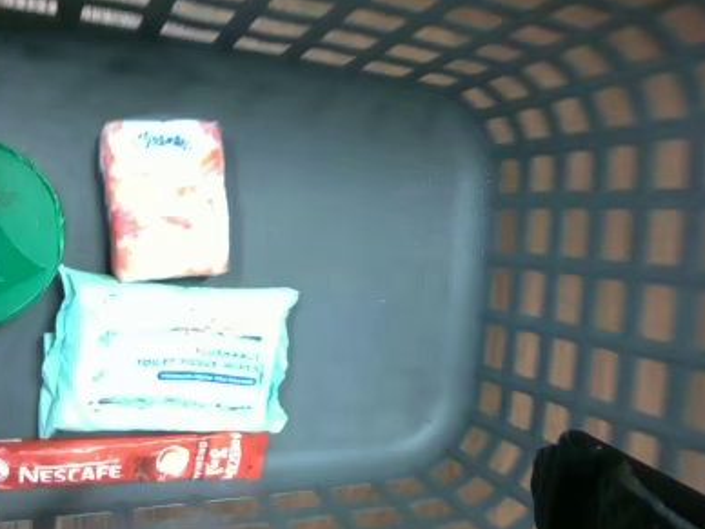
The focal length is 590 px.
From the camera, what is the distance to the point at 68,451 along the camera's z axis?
265mm

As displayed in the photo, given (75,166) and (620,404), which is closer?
(75,166)

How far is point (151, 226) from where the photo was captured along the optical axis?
26.6 cm

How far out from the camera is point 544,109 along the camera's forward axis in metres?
0.326

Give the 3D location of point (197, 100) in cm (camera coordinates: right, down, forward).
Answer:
(-8.0, -8.4, 29.3)

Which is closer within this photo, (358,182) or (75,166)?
(75,166)

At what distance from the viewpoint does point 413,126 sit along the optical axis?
0.352 m

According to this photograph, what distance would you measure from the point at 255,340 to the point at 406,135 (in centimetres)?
15.0

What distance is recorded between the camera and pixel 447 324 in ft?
1.237

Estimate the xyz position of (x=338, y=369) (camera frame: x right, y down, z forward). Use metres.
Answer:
(-0.009, 0.061, 0.343)

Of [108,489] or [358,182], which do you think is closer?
[108,489]

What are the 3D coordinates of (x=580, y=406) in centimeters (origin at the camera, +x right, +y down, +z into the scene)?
(11.3, 7.2, 31.7)

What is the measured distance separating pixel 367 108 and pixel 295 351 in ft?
0.470

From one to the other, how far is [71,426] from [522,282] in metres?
0.252

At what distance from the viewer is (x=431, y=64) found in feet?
1.022

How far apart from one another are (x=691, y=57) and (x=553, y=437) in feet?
0.628

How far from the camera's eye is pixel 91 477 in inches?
10.60

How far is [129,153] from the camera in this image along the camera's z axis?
0.851ft

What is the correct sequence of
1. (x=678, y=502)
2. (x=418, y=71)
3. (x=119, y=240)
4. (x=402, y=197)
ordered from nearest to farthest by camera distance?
(x=678, y=502) < (x=119, y=240) < (x=418, y=71) < (x=402, y=197)

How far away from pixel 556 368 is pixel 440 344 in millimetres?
70

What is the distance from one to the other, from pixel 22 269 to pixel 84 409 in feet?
0.332

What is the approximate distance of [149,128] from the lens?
26.3 cm

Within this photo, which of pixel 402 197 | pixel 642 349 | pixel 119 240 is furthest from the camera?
pixel 402 197
